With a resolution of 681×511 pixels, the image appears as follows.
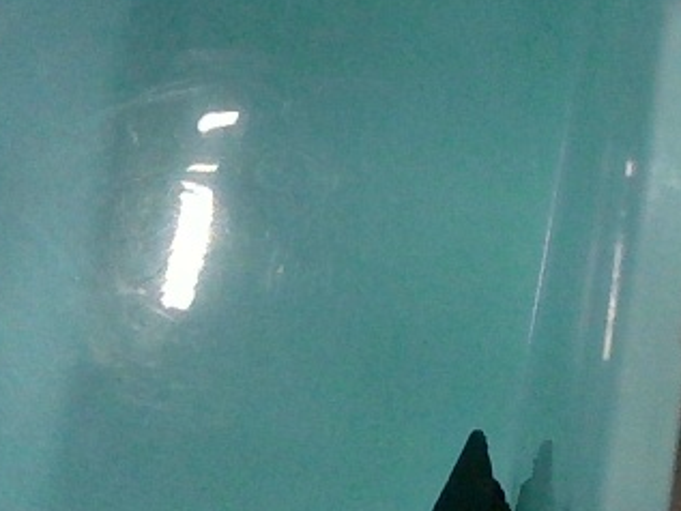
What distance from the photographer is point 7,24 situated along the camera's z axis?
17.2 cm

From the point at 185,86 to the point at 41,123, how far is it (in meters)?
0.029

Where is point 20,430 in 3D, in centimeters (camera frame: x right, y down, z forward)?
(-5.8, 3.2, 16.5)

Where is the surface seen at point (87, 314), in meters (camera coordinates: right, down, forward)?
(-0.046, 0.011, 0.164)

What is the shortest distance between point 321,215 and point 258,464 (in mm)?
45

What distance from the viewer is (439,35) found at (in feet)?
0.494

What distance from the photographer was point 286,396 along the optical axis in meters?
0.152

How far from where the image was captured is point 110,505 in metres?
0.158

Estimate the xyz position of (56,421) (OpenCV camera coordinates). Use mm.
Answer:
(-51, 30, 163)

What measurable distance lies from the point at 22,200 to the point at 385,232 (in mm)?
70

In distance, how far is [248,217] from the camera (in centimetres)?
15.7

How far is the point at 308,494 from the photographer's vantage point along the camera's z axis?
0.149 metres

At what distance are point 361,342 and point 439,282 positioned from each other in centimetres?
1.7

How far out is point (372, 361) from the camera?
0.149 m

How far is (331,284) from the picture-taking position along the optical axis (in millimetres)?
152

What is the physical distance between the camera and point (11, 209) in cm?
16.9

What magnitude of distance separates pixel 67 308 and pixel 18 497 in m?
0.035
